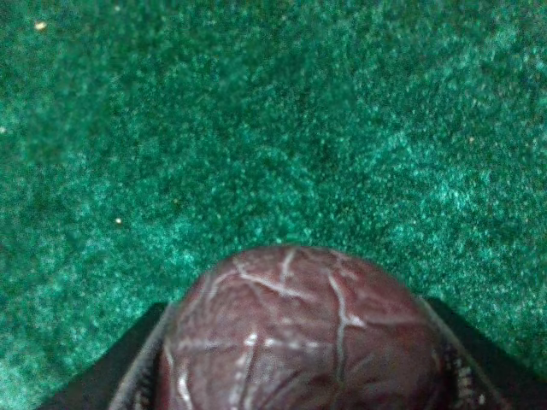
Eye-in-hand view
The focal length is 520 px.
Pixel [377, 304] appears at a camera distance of 3.4 in.
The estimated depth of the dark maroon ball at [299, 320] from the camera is 3.2 in.
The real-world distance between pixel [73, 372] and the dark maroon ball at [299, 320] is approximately 3.3 in.
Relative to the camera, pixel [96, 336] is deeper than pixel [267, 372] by 2.3 in.
